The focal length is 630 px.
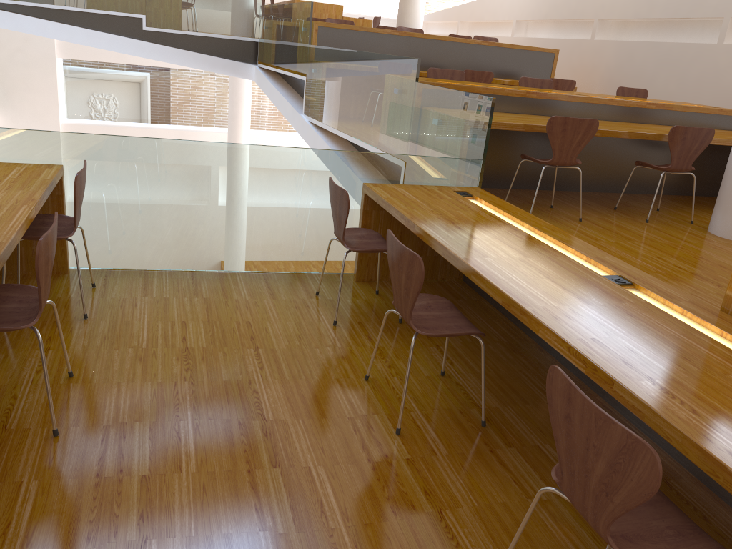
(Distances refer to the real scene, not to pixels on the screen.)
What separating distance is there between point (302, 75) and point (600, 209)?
415 centimetres

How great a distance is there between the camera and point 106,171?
137 inches

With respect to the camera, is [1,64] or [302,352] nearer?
[302,352]

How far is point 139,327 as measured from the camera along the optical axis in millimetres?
3012

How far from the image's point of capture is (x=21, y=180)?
117 inches

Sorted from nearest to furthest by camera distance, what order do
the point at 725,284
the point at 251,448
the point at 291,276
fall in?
the point at 251,448 → the point at 725,284 → the point at 291,276

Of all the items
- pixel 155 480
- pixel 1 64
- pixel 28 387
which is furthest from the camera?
pixel 1 64

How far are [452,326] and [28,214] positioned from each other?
5.64 feet

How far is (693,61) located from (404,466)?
21.6 feet

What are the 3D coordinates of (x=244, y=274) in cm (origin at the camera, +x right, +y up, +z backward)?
(-73, 0, -381)

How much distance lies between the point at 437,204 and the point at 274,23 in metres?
6.14

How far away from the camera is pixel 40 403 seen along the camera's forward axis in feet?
7.68

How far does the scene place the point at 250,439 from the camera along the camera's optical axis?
89.1 inches

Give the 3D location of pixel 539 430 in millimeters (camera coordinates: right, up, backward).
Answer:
(686, -618, -2509)

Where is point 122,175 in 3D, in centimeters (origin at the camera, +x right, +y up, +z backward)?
(-134, 55, -350)

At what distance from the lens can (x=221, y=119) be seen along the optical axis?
46.3 feet

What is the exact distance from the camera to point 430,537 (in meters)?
1.89

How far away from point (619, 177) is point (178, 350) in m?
4.23

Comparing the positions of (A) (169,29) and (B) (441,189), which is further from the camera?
(A) (169,29)

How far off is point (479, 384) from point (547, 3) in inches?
333

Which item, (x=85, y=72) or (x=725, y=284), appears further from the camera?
(x=85, y=72)

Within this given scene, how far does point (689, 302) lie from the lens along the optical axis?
229 cm

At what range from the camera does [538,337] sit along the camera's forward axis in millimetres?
3283
